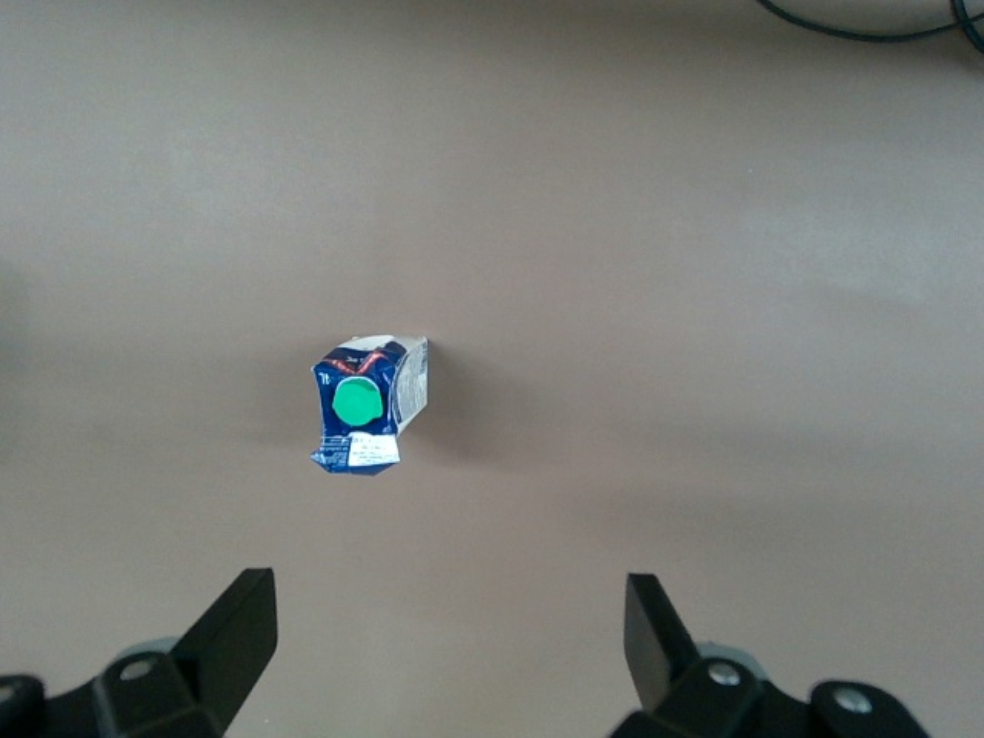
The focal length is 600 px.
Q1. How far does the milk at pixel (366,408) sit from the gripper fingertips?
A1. 0.253 metres

